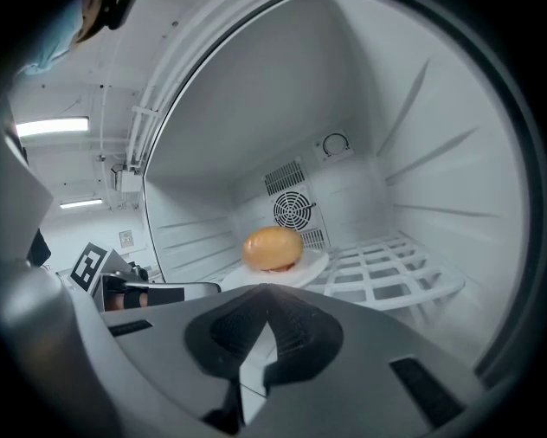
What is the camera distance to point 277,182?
0.923 feet

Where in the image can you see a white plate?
(313, 265)

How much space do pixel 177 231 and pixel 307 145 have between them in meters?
0.312

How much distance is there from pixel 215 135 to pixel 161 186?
160 mm

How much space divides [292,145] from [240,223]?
9.17 inches

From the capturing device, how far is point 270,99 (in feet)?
0.438

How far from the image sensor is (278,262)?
0.168 m

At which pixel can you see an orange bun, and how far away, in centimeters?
(273, 247), 17.2 centimeters

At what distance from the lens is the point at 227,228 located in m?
0.334

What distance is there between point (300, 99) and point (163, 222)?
12.22 inches

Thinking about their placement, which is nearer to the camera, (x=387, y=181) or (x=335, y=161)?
(x=387, y=181)

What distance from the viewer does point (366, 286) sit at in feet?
0.297

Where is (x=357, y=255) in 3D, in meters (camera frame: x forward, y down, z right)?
(0.162, 0.051, 0.116)

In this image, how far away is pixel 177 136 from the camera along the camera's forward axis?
143mm

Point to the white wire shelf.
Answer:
[385,268]

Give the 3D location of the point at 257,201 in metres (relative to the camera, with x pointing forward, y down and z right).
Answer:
(0.314, -0.043, -0.039)

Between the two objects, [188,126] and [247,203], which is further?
[247,203]

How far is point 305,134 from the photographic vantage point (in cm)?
22.4

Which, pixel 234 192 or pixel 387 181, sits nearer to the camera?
pixel 387 181

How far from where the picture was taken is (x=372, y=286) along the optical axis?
8.7 centimetres
